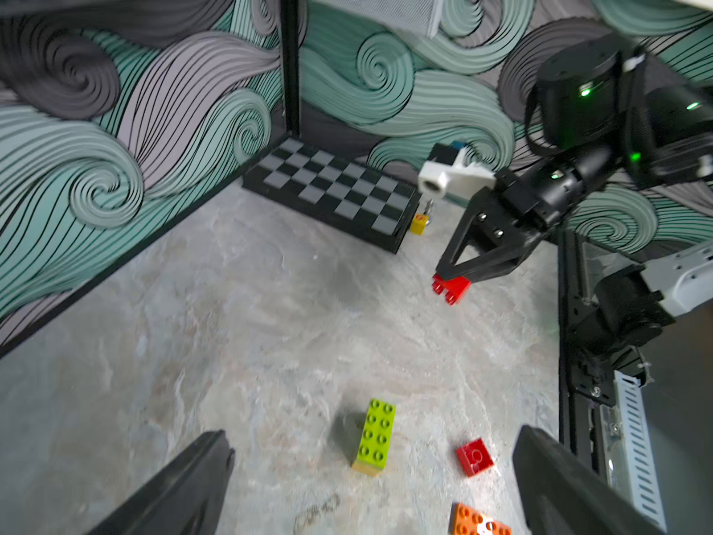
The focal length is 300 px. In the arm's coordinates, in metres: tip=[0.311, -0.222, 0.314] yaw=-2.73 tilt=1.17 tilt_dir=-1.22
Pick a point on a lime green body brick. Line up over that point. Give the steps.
Lime green body brick: pixel (374, 444)
Spot straight below the gripper: (335, 513)
Offset right in the image: about 0.038 m
Offset up in the image: about 0.054 m
Image right, in the arm's axes = (cos(yaw), sin(yaw)) = (cos(-2.73), sin(-2.73)) = (-0.916, -0.400)
Image up, in the arm's axes = (-sin(yaw), cos(yaw)) = (0.400, -0.916)
Move = offset right * image right + offset up * image up = 0.038 * (-0.916, -0.400) + 0.054 * (0.400, -0.916) = (-0.013, -0.065) m
Target = tip + move = (0.311, -0.222) + (-0.013, -0.065) = (0.298, -0.287) m
Distance to move = sqrt((-0.013)^2 + (-0.065)^2) = 0.066 m
Lined up before the move (within 0.02 m)? 0.066 >= 0.02, so no
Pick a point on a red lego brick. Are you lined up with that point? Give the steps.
Red lego brick: pixel (457, 285)
Spot straight below the gripper: (335, 513)
Offset right in the image: about 0.102 m
Offset up in the image: about 0.157 m
Image right, in the arm's axes = (cos(yaw), sin(yaw)) = (cos(-2.73), sin(-2.73)) = (-0.916, -0.400)
Image up, in the arm's axes = (-sin(yaw), cos(yaw)) = (0.400, -0.916)
Move = offset right * image right + offset up * image up = 0.102 * (-0.916, -0.400) + 0.157 * (0.400, -0.916) = (-0.031, -0.185) m
Target = tip + move = (0.311, -0.222) + (-0.031, -0.185) = (0.280, -0.407) m
Distance to move = sqrt((-0.031)^2 + (-0.185)^2) = 0.188 m
Lined up (within 0.02 m)? 0.188 >= 0.02, so no
